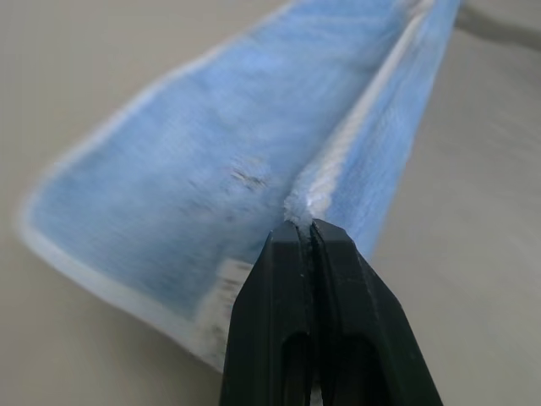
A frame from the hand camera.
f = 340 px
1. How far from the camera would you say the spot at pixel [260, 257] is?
The camera is 0.075 m from the spot at pixel [260, 257].
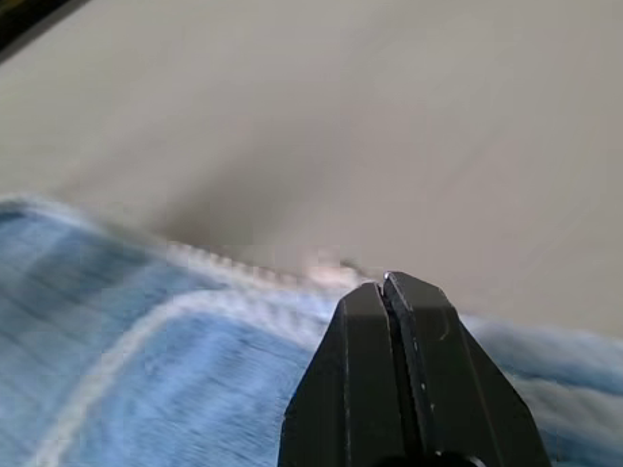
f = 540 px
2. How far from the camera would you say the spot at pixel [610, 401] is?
The camera is 0.089 m from the spot at pixel [610, 401].
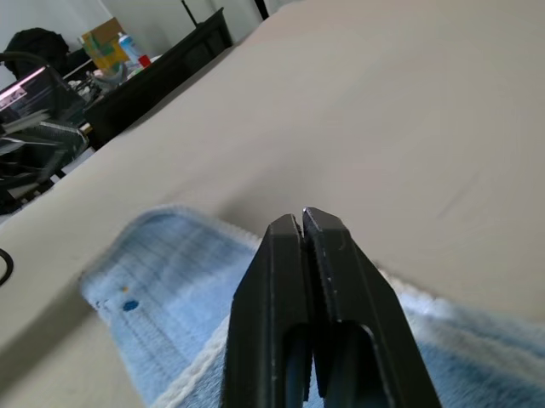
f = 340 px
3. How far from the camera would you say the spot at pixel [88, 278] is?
The camera is 0.305 m from the spot at pixel [88, 278].
